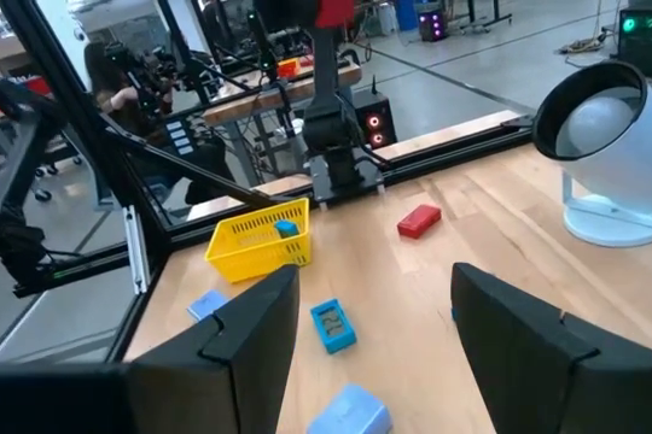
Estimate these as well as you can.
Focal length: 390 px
> Does the clock measure more than 6 centimetres in width?
no
> If the robot picked up the yellow tray at [249, 251], which way would it have to carry it in the image to reach the clock, down or up?
down
